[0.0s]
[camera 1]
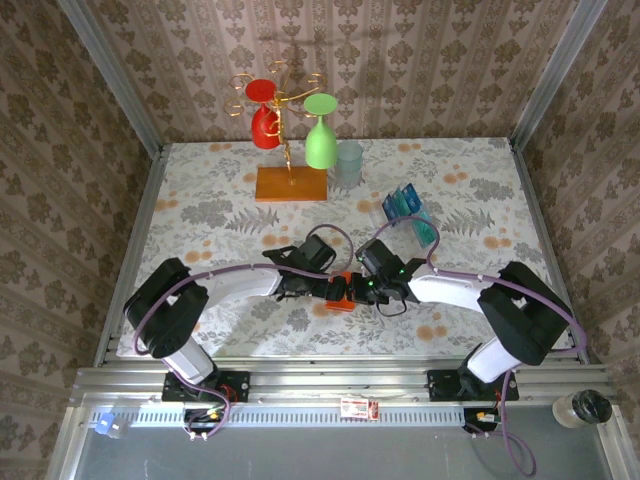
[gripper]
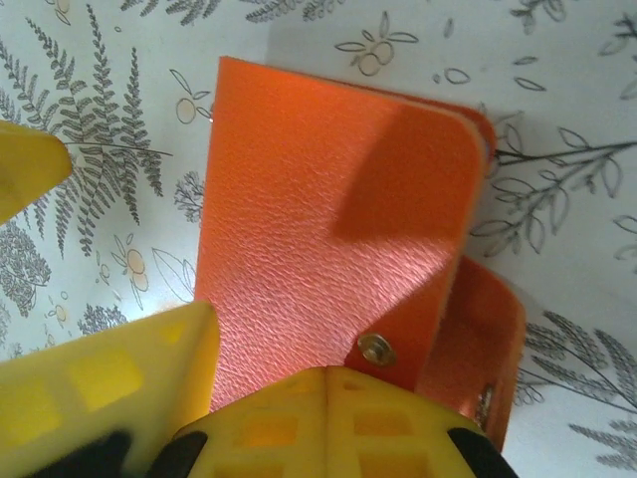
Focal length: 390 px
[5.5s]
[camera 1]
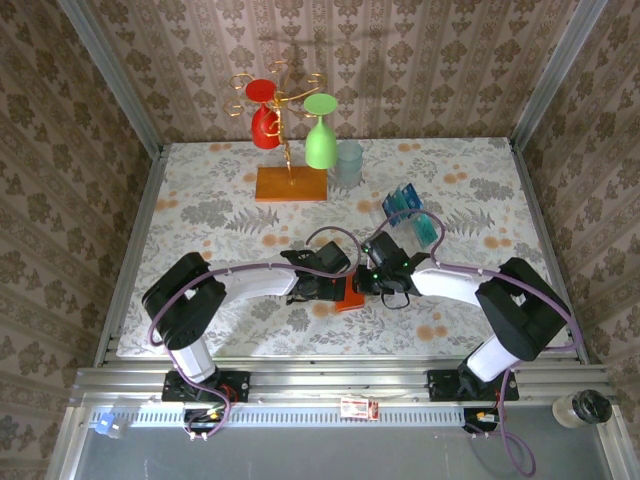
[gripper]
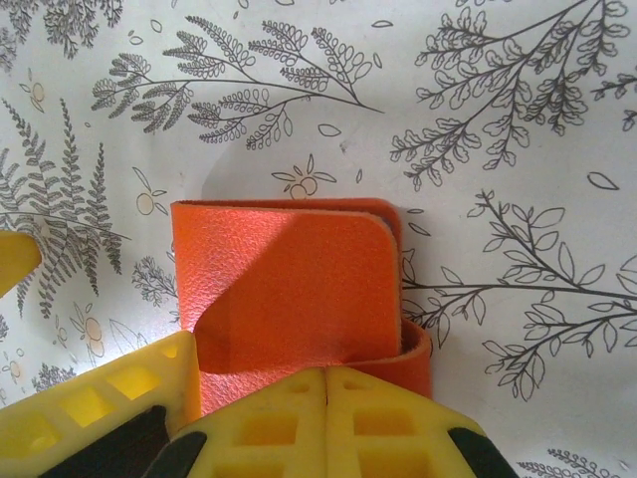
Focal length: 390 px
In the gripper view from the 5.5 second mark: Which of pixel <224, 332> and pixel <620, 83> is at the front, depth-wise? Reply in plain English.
Weighing pixel <224, 332> against pixel <620, 83> for camera distance, the nearer is pixel <620, 83>.
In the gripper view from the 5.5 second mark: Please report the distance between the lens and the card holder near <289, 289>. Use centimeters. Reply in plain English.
The card holder near <289, 289> sits 9.9 cm from the camera.
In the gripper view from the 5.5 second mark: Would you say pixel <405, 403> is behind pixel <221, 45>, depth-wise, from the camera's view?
No
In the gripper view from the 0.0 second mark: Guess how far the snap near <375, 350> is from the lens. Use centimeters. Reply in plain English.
The z-distance from the camera to the snap near <375, 350> is 8.5 cm.
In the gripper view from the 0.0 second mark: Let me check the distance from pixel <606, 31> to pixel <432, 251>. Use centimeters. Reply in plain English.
The Euclidean distance from pixel <606, 31> to pixel <432, 251> measures 4.9 cm.
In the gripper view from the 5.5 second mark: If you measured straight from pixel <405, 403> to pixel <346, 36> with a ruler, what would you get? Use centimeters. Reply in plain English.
A straight line from pixel <405, 403> to pixel <346, 36> would be 8.4 cm long.
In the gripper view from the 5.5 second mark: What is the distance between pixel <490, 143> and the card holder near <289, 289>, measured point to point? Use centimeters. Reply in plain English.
The distance of pixel <490, 143> from the card holder near <289, 289> is about 5.8 cm.
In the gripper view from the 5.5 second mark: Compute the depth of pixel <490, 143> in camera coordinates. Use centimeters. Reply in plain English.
From the lens, pixel <490, 143> is about 8.4 cm away.
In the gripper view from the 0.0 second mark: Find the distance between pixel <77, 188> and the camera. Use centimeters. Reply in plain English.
In camera coordinates, pixel <77, 188> has a depth of 16.6 cm.
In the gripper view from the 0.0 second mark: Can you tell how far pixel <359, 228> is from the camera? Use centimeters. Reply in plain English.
Pixel <359, 228> appears at a camera distance of 8.3 cm.
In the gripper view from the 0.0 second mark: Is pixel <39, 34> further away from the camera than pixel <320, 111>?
Yes
